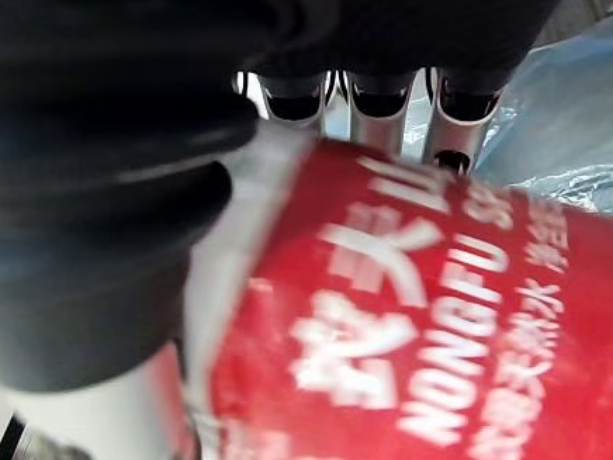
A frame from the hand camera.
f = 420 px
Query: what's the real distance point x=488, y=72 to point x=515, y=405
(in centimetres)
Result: The distance is about 6.2 cm.
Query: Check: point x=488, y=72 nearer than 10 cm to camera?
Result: Yes.
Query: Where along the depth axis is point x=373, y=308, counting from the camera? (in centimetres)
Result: It's roughly 6.9 cm from the lens.
